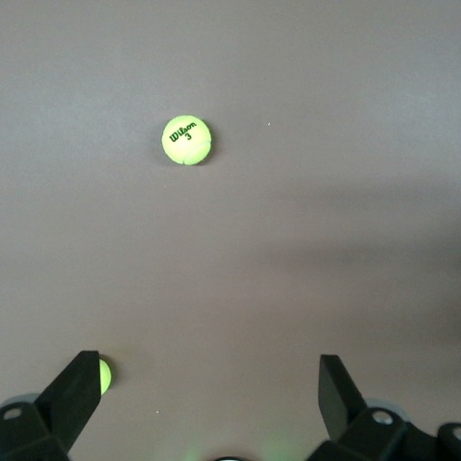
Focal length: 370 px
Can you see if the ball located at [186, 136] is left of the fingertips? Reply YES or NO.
YES
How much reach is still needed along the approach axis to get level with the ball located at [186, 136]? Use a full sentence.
Projected onto the approach axis, the distance from the fingertips to the ball located at [186, 136] comes to 0.351 m.
